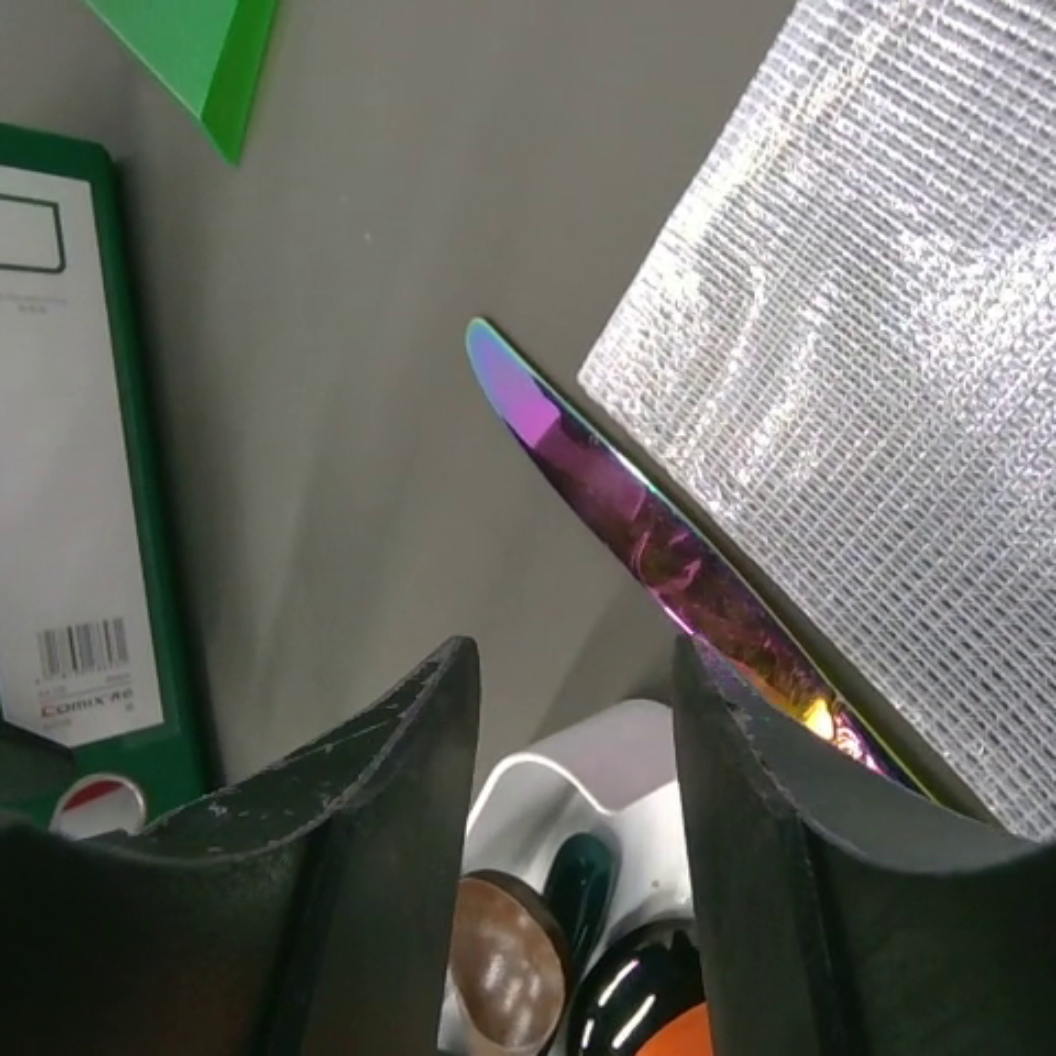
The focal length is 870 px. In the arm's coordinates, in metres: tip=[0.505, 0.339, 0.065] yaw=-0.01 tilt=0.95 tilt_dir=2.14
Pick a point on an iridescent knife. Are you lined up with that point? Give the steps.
Iridescent knife: at (608, 493)
Spot straight below the gripper: (691, 614)
Gap right in the picture ≈ -0.021 m
Gap up in the picture ≈ 0.024 m
Picture right, in the arm's axes = (cos(yaw), sin(yaw)) = (cos(-0.01), sin(-0.01)) = (1.000, -0.010)
Picture up, in the arm's axes = (-sin(yaw), cos(yaw)) = (0.010, 1.000)
Move = gap right × picture right + gap up × picture up = -0.021 × (1.000, -0.010) + 0.024 × (0.010, 1.000) = (-0.021, 0.024) m
Target = tip + move = (0.505, 0.339) + (-0.021, 0.024) = (0.484, 0.363) m
Length of the move = √((-0.021)² + 0.024²) = 0.032 m
Lined up (within 0.02 m)? 0.032 ≥ 0.02, so no
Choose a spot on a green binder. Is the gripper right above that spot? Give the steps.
Green binder: at (31, 566)
Spot straight below the gripper: (691, 614)
Gap right in the picture ≈ -0.218 m
Gap up in the picture ≈ -0.007 m, after correcting for the viewing angle (in raw pixels, the point is above the landing spot)
Picture right, in the arm's axes = (cos(yaw), sin(yaw)) = (cos(-0.01), sin(-0.01)) = (1.000, -0.010)
Picture up, in the arm's axes = (-sin(yaw), cos(yaw)) = (0.010, 1.000)
Move = gap right × picture right + gap up × picture up = -0.218 × (1.000, -0.010) + (-0.007) × (0.010, 1.000) = (-0.218, -0.005) m
Target = tip + move = (0.505, 0.339) + (-0.218, -0.005) = (0.287, 0.334) m
Length of the move = √((-0.218)² + (-0.005)²) = 0.218 m
Lined up (within 0.02 m)? 0.218 ≥ 0.02, so no
